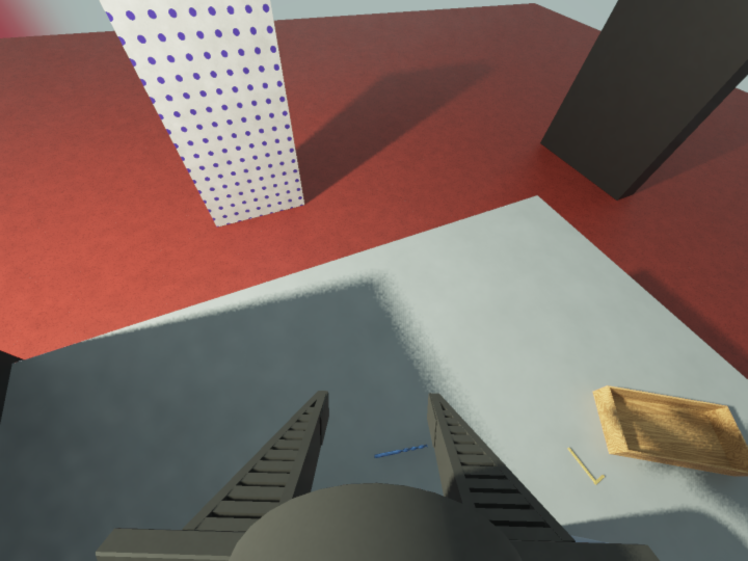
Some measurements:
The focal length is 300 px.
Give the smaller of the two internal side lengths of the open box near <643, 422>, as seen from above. 6.9 cm
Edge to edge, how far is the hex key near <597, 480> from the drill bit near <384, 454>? 16.9 cm
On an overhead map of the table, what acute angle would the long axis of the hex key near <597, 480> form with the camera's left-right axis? 61 deg
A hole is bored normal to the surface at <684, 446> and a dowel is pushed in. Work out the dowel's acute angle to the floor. 90 deg
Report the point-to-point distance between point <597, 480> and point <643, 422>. 10.8 cm
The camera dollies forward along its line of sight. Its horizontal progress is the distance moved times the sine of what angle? 35 deg
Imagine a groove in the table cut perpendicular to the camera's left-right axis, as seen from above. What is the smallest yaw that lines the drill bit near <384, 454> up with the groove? 75 deg
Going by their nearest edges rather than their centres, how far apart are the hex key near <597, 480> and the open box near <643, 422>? 2.8 cm
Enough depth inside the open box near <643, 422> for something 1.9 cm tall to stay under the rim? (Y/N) Y
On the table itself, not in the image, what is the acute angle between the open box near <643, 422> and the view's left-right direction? 9 deg
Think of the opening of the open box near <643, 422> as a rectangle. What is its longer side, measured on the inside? 14.2 cm
